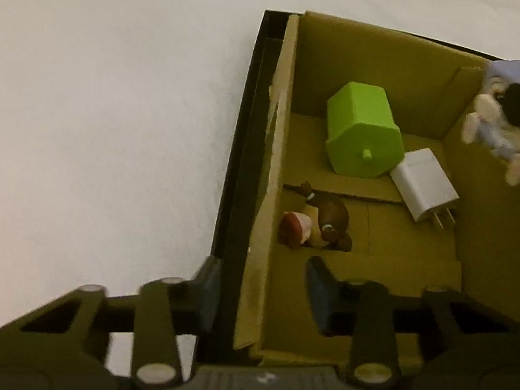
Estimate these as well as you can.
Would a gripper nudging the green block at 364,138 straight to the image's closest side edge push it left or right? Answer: Right.
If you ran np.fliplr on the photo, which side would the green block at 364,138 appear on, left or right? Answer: Left.
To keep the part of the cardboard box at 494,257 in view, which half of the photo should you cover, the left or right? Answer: Left.
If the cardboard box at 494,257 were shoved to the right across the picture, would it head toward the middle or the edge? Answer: The edge.
